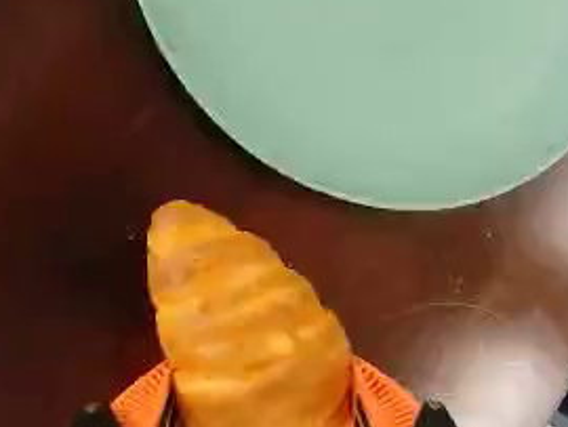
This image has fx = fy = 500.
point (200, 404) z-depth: 158mm
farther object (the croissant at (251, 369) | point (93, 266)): point (93, 266)
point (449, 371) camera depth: 249mm
